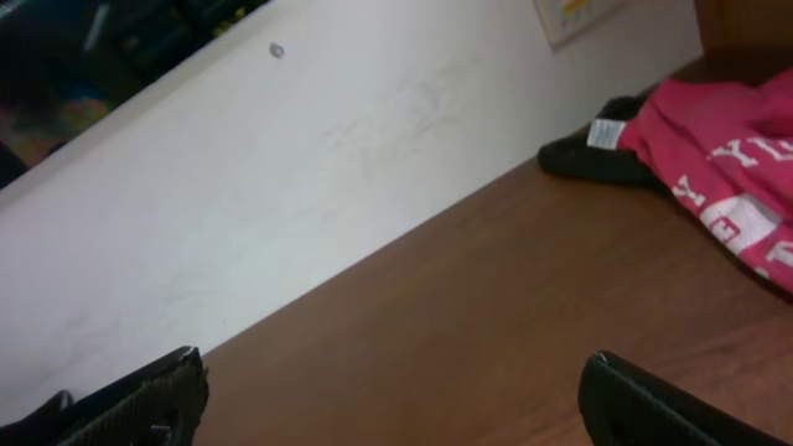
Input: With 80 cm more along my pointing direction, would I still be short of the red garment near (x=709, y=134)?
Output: no
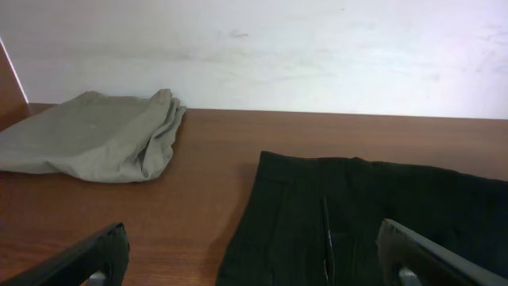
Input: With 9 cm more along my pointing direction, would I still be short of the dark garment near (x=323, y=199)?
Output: yes
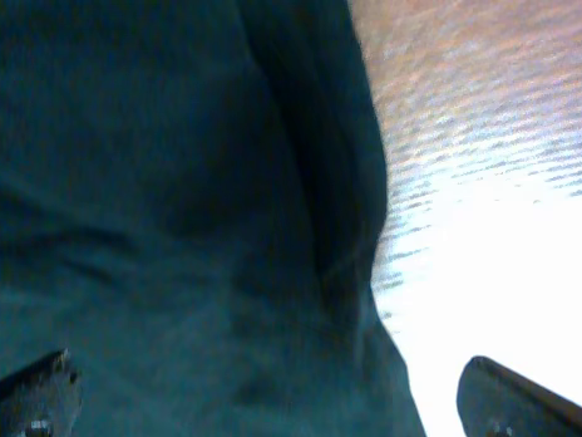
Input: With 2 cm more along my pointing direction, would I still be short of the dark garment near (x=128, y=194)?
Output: yes
